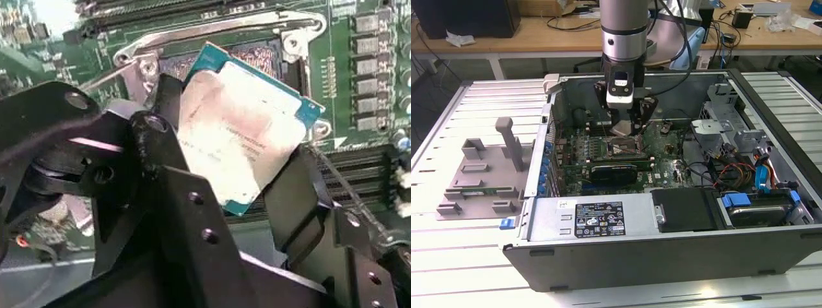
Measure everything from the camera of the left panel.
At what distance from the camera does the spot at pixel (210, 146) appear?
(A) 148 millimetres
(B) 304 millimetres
(A) 148 millimetres
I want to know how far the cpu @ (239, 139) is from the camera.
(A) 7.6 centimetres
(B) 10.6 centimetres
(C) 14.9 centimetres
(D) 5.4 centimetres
(C) 14.9 centimetres
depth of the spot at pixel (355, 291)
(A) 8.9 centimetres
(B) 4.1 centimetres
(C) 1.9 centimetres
(A) 8.9 centimetres
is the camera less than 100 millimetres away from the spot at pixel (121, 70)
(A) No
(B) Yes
(A) No
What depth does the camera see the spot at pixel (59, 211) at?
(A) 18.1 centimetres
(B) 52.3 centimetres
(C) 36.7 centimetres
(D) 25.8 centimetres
(D) 25.8 centimetres
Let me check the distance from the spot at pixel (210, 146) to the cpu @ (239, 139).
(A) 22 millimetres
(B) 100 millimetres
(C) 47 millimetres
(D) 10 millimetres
(D) 10 millimetres
